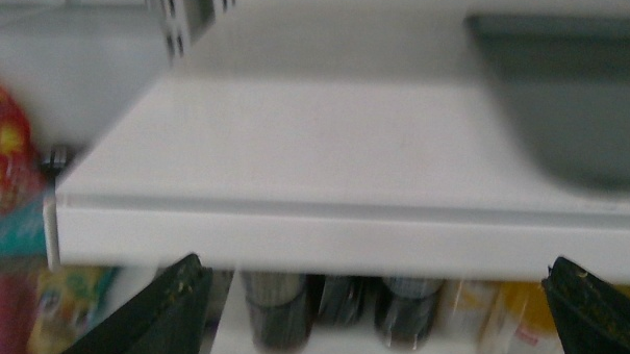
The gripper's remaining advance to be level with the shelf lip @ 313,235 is 3.5 in.
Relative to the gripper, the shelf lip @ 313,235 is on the left.
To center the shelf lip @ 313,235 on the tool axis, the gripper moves 0.8 in to the left and 2.3 in down.
